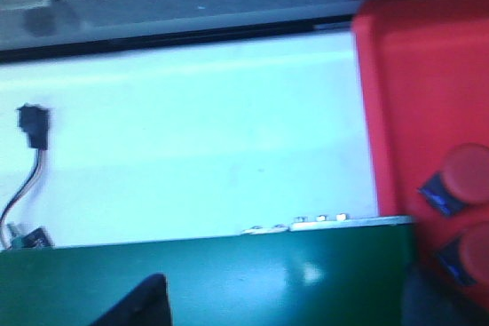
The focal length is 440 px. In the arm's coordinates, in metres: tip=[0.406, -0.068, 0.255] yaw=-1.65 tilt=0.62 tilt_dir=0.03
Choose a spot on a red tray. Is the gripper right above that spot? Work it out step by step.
Red tray: pixel (462, 67)
Going straight down, the gripper lands at: (312, 299)
Offset right in the image: about 0.127 m
Offset up in the image: about 0.182 m
Image right, in the arm's axes = (cos(yaw), sin(yaw)) = (cos(-1.65), sin(-1.65)) = (-0.079, -0.997)
Image up, in the arm's axes = (-sin(yaw), cos(yaw)) = (0.997, -0.079)
Move = offset right * image right + offset up * image up = 0.127 * (-0.079, -0.997) + 0.182 * (0.997, -0.079) = (0.171, -0.141) m
Target = tip + move = (0.406, -0.068) + (0.171, -0.141) = (0.577, -0.209) m
Distance to move = sqrt(0.171^2 + (-0.141)^2) = 0.222 m
Lined up (within 0.02 m)? 0.222 >= 0.02, so no
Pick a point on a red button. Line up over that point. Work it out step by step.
Red button: pixel (472, 171)
Going straight down, the gripper lands at: (312, 299)
Offset right in the image: about 0.101 m
Offset up in the image: about 0.075 m
Image right, in the arm's axes = (cos(yaw), sin(yaw)) = (cos(-1.65), sin(-1.65)) = (-0.079, -0.997)
Image up, in the arm's axes = (-sin(yaw), cos(yaw)) = (0.997, -0.079)
Move = offset right * image right + offset up * image up = 0.101 * (-0.079, -0.997) + 0.075 * (0.997, -0.079) = (0.067, -0.107) m
Target = tip + move = (0.406, -0.068) + (0.067, -0.107) = (0.473, -0.175) m
Distance to move = sqrt(0.067^2 + (-0.107)^2) = 0.126 m
Already lined up (within 0.02 m)? 0.126 >= 0.02, so no
